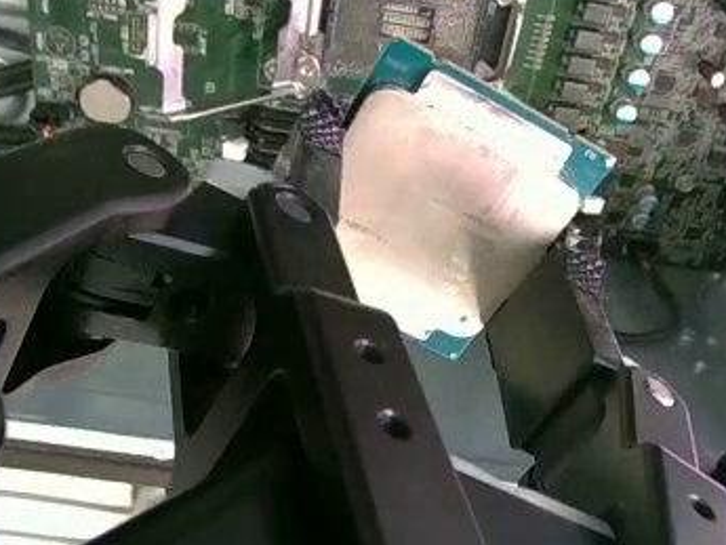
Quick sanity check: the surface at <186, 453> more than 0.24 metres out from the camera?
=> no
